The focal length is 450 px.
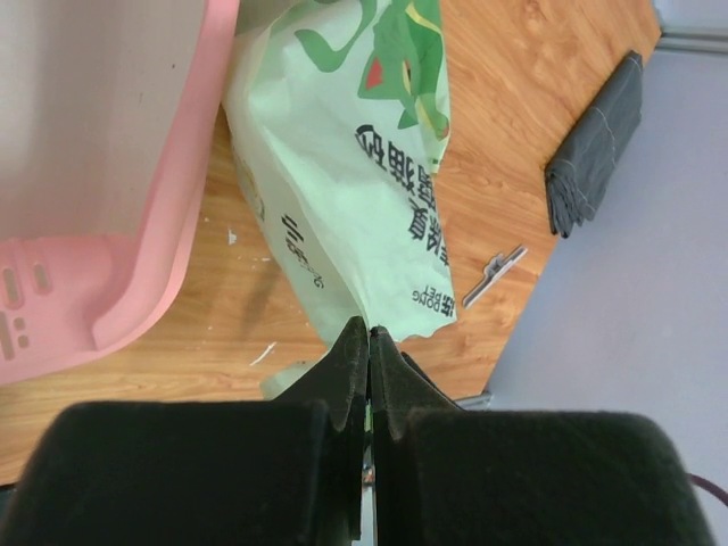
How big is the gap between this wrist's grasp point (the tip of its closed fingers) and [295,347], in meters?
0.347

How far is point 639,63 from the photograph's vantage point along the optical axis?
681mm

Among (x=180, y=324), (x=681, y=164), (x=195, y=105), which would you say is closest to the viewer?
(x=195, y=105)

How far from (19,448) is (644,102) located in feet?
3.242

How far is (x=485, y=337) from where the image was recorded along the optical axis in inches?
30.85

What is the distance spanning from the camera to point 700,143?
0.727 metres

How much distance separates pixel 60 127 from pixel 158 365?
7.98 inches

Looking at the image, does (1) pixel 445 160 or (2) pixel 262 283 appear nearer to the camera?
(2) pixel 262 283

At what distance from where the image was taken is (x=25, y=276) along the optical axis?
8.31 inches

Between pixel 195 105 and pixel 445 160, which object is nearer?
pixel 195 105

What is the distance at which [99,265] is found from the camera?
229mm

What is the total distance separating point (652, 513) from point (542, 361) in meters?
0.891

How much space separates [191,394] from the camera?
41.7 cm

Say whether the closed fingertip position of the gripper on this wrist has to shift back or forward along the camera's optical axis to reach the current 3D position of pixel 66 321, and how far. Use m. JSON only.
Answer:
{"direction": "forward", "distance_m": 0.075}

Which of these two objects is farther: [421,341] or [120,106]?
[421,341]

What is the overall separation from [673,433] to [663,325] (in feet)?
0.567

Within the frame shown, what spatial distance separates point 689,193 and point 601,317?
0.250 metres

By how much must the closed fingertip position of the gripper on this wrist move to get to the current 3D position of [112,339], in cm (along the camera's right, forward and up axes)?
(-14.0, 9.0, -1.5)

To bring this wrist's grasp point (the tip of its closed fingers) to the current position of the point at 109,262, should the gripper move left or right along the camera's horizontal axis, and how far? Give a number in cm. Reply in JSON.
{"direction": "left", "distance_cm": 13.7}

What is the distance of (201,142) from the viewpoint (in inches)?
8.21

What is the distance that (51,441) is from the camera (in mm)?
33

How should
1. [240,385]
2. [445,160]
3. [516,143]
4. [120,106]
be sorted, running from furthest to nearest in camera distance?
[516,143], [445,160], [240,385], [120,106]

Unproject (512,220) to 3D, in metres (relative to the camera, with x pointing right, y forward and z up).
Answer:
(0.213, 0.669, 0.086)

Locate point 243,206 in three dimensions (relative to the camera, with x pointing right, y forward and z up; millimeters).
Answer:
(-106, 370, 59)

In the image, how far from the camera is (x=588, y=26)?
58.3cm

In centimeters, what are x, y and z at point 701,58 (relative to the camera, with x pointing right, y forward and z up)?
(55.5, 73.8, 36.7)

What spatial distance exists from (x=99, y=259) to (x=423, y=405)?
215mm
